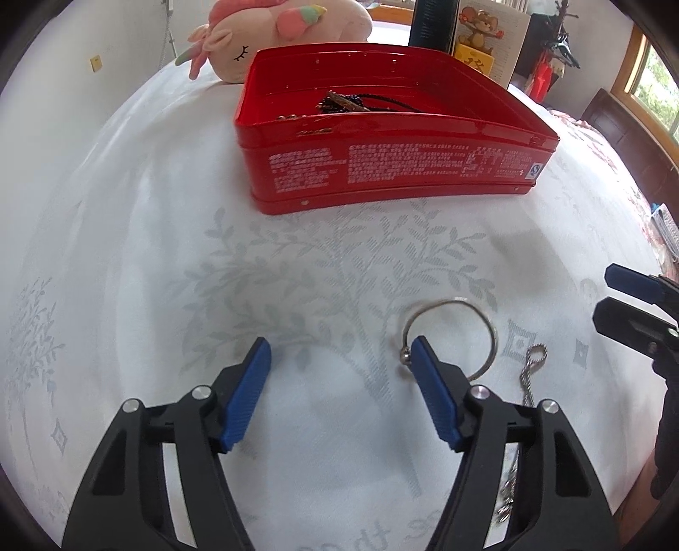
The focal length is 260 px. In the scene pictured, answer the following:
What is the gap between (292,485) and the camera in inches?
3.57

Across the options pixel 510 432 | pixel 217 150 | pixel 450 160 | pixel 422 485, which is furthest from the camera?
pixel 217 150

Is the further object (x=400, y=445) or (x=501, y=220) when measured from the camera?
(x=501, y=220)

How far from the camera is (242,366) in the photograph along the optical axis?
9.1 centimetres

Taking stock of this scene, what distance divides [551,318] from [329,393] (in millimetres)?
150

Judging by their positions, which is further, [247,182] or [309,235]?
[247,182]

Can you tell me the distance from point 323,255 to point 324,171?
1.91 inches

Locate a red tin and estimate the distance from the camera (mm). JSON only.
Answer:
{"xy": [382, 168], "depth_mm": 147}

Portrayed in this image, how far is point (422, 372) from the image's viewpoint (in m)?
0.10

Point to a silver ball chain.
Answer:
[529,373]

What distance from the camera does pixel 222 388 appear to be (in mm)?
77

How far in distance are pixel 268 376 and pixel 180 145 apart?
249 millimetres

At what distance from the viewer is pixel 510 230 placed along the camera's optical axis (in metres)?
0.17

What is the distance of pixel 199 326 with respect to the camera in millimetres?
126

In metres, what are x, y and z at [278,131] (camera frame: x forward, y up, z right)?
(0.111, 0.072, -0.031)

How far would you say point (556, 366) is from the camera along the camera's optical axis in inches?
4.58

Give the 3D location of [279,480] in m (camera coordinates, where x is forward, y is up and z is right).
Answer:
(0.091, -0.094, -0.029)

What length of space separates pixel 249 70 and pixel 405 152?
6.20 inches

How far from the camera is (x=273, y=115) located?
23.2 centimetres

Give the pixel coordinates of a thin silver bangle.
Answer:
(461,300)
